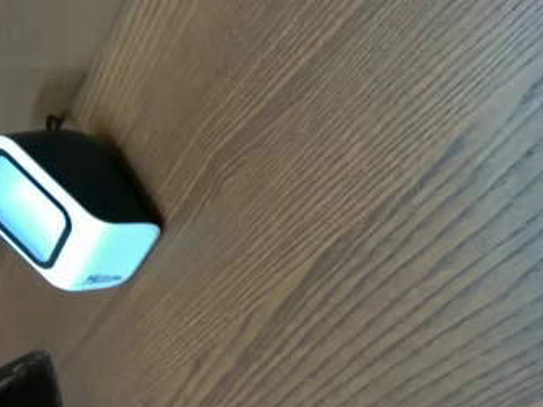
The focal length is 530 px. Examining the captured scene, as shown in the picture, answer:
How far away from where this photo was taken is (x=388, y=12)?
0.27 metres

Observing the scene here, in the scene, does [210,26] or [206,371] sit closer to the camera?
[210,26]

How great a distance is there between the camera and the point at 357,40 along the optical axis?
0.936 feet

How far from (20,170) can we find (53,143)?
34mm

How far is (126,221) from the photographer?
0.40 metres

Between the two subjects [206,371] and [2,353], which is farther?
[2,353]

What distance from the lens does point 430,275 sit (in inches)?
10.84

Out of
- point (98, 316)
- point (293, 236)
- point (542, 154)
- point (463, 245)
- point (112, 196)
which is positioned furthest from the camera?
point (98, 316)

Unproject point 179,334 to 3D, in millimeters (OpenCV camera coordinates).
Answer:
(-72, 104, 433)

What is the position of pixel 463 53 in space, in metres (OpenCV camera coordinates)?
(0.093, -0.073, 0.247)

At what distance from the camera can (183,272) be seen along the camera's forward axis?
0.42 meters

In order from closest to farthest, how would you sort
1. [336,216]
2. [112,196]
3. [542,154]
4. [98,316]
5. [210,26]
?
[542,154]
[336,216]
[210,26]
[112,196]
[98,316]

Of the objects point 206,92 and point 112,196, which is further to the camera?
point 112,196

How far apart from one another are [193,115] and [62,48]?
0.14 meters

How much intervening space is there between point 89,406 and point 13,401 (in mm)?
518

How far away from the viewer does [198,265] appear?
404 mm

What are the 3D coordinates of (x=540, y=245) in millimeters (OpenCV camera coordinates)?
(124, 20, 235)

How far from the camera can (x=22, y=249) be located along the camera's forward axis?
427 mm

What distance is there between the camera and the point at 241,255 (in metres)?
0.37

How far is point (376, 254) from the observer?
0.30 m

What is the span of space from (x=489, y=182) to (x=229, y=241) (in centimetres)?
19.0

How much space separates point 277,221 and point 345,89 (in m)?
0.10

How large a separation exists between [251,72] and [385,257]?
146 mm
